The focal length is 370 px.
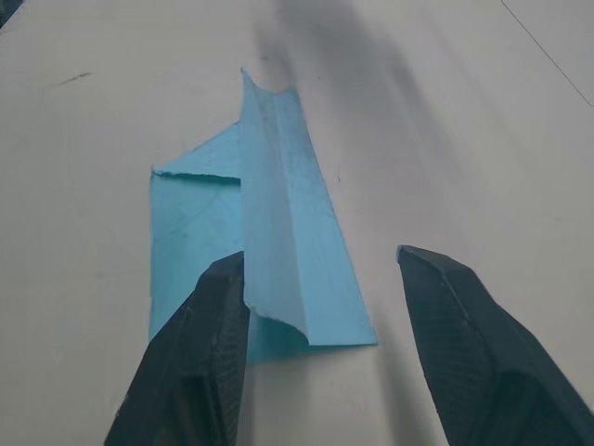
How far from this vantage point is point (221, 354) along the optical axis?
6.5 cm

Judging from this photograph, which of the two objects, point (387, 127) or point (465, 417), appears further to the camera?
point (387, 127)

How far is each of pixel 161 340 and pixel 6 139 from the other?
11.7cm

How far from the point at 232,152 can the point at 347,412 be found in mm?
103

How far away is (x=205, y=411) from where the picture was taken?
0.204 ft

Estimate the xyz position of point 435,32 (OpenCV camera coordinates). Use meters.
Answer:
(0.100, -0.136, 0.260)

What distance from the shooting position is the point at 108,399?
0.093 m

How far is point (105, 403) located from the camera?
9.2 cm

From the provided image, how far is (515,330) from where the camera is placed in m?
0.063

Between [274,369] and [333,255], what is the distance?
44 millimetres

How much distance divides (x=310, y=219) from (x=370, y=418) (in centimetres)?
6.7

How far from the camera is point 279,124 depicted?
6.52 inches

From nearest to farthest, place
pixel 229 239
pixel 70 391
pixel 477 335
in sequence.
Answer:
pixel 477 335 < pixel 70 391 < pixel 229 239

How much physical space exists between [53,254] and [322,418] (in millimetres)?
94

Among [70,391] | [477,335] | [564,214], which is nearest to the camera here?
[477,335]

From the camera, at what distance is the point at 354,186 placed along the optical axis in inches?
6.15

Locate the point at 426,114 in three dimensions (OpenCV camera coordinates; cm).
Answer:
(7.1, -5.8, 19.9)

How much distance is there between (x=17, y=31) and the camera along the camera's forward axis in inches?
6.46

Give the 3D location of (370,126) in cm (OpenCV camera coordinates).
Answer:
(3.7, -4.7, 18.2)

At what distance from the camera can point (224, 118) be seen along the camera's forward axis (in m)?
0.160

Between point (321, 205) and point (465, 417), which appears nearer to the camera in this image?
point (465, 417)

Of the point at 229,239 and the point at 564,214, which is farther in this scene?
the point at 564,214

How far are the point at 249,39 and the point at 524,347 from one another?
0.648 feet
